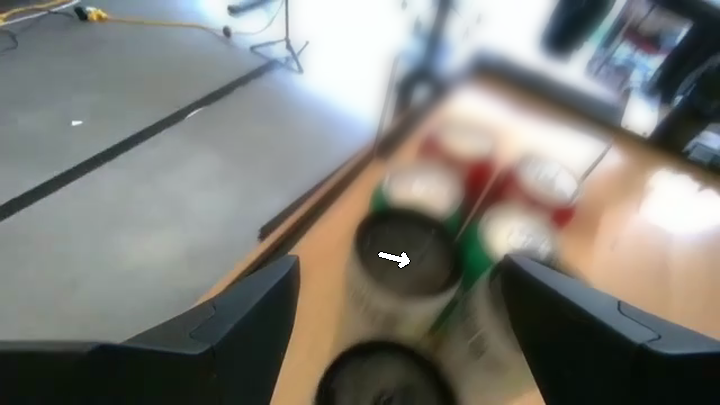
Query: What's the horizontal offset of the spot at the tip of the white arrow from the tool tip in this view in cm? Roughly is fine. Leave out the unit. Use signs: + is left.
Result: -1
